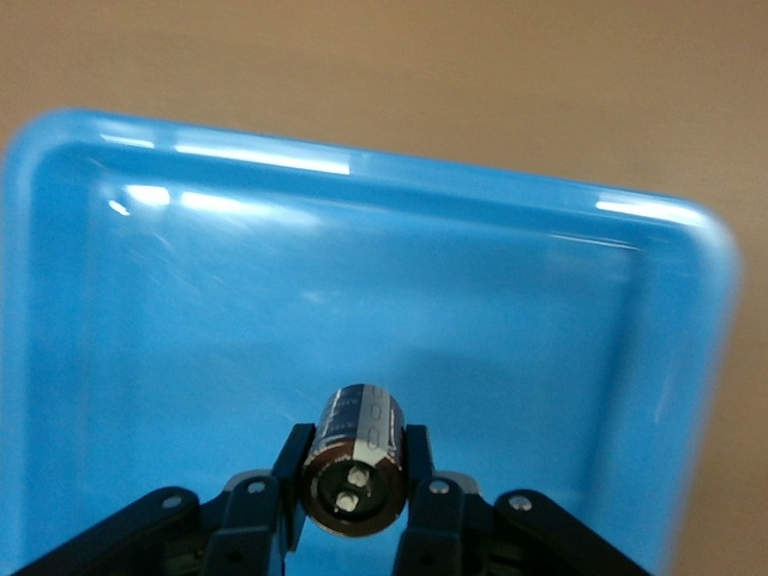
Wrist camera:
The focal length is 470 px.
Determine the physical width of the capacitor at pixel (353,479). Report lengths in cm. about 2.7 cm
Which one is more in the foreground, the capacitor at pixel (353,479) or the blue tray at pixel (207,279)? the capacitor
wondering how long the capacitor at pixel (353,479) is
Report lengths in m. about 0.049 m
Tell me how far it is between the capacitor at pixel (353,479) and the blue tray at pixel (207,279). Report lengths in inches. about 5.9 in
